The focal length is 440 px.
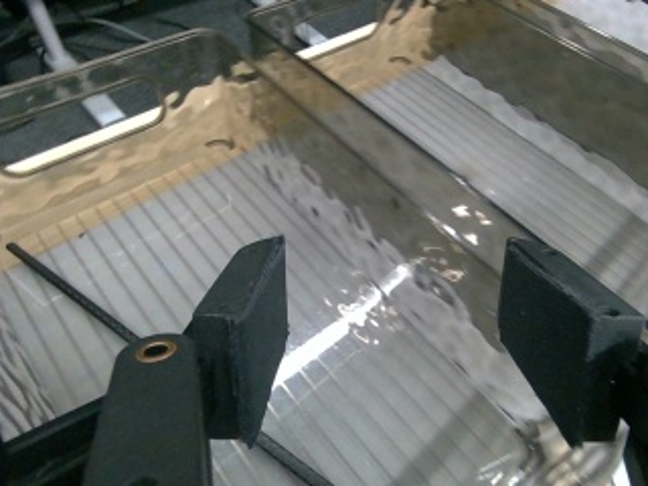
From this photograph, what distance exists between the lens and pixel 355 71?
0.335 metres

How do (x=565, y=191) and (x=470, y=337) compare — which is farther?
(x=565, y=191)

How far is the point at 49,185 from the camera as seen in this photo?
0.240 meters

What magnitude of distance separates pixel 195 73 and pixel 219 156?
0.053 metres

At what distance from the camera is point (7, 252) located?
9.26 inches

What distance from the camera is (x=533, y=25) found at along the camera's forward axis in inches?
11.38

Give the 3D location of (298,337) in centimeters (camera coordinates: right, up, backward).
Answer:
(-1.2, -4.6, -21.7)

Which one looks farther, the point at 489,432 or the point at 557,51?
the point at 557,51

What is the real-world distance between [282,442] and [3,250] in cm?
17.3

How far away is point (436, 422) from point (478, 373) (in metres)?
0.030

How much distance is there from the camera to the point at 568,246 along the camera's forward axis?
26.0 cm

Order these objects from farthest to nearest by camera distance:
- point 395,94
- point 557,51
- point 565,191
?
point 395,94 > point 565,191 > point 557,51

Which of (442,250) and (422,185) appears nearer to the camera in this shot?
(442,250)

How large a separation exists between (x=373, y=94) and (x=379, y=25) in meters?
0.050

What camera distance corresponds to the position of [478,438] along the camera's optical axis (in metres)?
0.194

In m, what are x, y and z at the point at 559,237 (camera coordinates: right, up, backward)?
(0.148, 0.003, -0.264)

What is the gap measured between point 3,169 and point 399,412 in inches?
8.66

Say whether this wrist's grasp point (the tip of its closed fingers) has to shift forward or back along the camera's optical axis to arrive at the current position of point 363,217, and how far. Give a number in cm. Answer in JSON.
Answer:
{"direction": "forward", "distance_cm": 9.8}

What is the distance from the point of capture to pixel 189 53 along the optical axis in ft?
0.779

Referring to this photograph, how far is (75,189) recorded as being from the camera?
24.9 cm

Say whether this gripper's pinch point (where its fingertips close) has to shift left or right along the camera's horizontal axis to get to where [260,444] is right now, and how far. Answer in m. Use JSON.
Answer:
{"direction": "left", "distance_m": 0.045}

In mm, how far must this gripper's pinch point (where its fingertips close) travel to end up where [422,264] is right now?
83

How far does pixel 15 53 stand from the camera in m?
1.365

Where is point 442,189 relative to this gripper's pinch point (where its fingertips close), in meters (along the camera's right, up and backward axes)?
(0.035, 0.031, -0.079)

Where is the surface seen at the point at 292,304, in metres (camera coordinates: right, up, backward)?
(-0.015, -0.032, -0.227)

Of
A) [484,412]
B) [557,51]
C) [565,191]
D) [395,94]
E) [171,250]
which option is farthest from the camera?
[395,94]

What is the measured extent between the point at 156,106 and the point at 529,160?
0.244m
